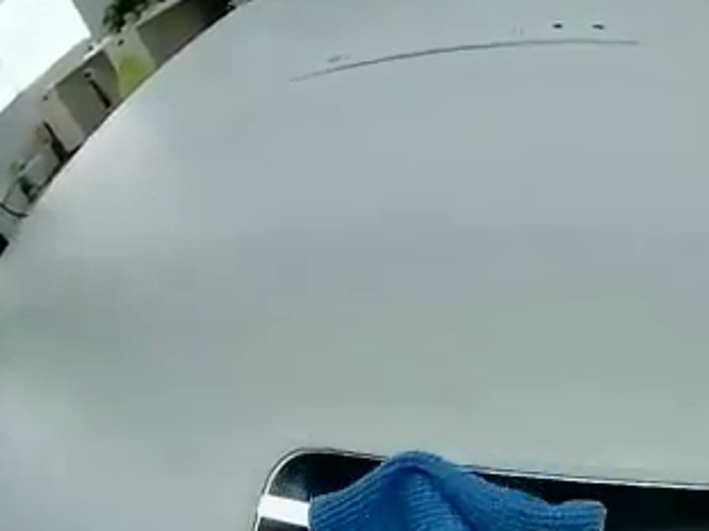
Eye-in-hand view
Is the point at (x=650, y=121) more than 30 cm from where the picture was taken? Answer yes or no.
no
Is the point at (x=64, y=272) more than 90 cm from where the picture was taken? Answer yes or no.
no
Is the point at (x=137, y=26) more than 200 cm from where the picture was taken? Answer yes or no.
yes
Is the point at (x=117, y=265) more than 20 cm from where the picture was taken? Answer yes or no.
yes
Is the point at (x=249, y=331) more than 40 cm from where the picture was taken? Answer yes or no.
no
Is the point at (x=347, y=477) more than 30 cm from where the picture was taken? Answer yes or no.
no
